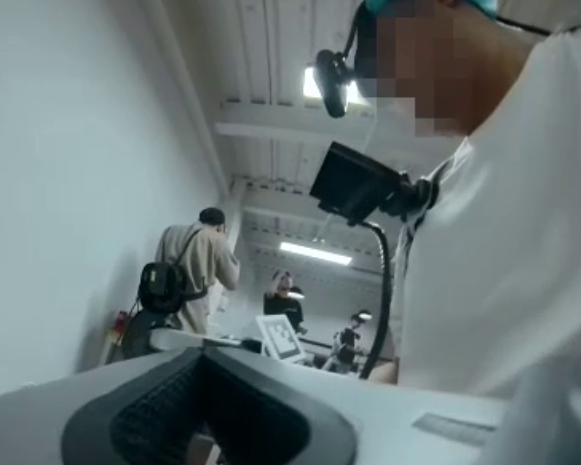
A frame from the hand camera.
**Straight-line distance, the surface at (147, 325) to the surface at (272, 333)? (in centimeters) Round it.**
roughly 77 centimeters

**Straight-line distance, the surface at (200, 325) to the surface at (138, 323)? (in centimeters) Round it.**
roughly 28 centimeters

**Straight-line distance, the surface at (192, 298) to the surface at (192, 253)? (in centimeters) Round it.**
roughly 20 centimeters

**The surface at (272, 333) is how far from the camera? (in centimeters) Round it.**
roughly 28 centimeters

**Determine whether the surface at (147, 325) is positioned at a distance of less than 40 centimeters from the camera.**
no

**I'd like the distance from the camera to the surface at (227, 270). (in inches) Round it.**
roughly 43 inches

